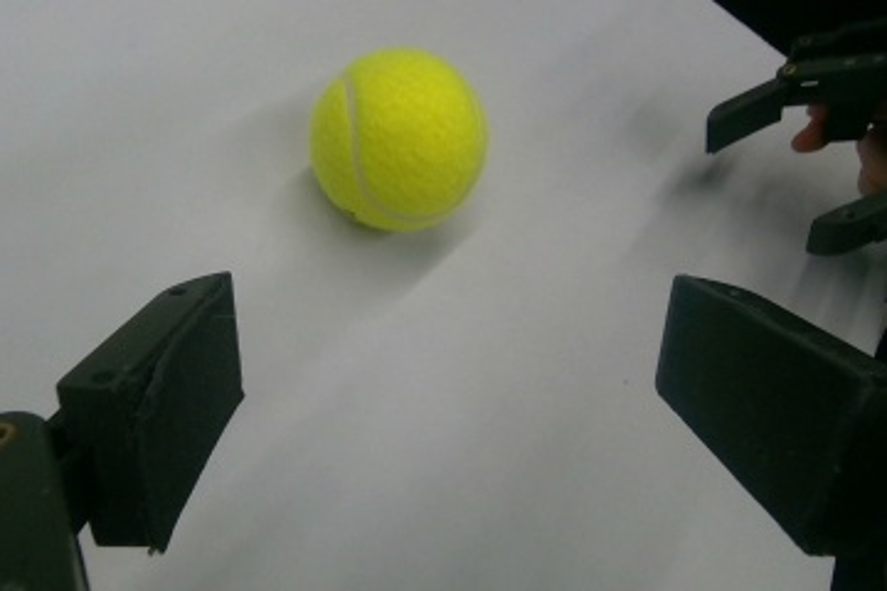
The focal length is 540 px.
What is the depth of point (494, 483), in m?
0.19
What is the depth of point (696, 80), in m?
0.36
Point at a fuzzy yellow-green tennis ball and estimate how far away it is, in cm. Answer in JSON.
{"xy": [400, 131], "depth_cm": 17.3}
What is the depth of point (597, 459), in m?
0.21
